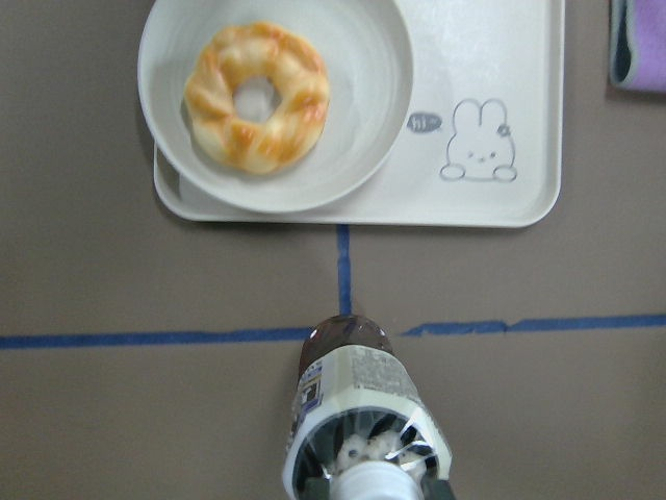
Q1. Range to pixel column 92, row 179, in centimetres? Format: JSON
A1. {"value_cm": 36.9}

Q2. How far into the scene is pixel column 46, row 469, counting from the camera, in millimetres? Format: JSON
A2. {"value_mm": 367}

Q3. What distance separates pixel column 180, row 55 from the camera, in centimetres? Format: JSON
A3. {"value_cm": 35.9}

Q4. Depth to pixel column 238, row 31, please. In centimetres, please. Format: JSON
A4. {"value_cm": 34.2}

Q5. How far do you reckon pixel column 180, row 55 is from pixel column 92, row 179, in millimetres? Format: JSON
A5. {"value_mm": 116}

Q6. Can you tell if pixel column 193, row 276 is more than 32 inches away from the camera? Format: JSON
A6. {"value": false}

